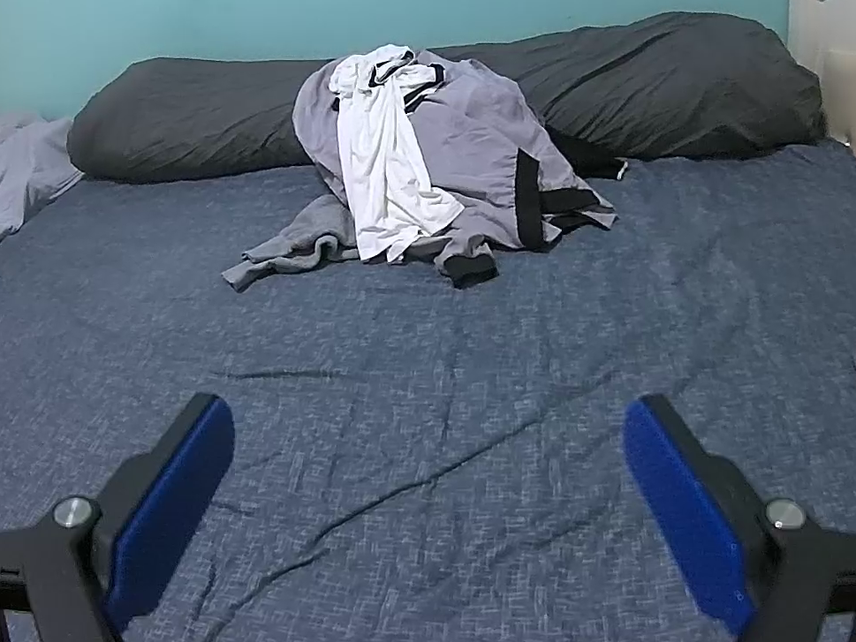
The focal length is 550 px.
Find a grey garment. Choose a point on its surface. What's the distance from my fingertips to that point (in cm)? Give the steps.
Where the fingertips would meet: at (432, 407), depth ≈ 12.9 cm
Grey garment: at (322, 230), depth ≈ 83.2 cm
Forward = object depth − fingertip depth = 83.2 − 12.9 = 70.3 cm
Right of the fingertips ≈ -16.4 cm
Down from the fingertips ≈ -7.8 cm
Straight-line distance = √(forward² + right² + down²) = √(70.3² + (-16.4)² + (-7.8)²) = 72.6 cm
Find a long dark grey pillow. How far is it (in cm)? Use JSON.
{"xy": [670, 83], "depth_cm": 90.7}
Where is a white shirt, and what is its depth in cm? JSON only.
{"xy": [396, 207], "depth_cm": 84.7}
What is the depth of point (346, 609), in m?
0.40
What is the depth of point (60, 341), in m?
0.71
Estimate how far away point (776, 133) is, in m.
0.86
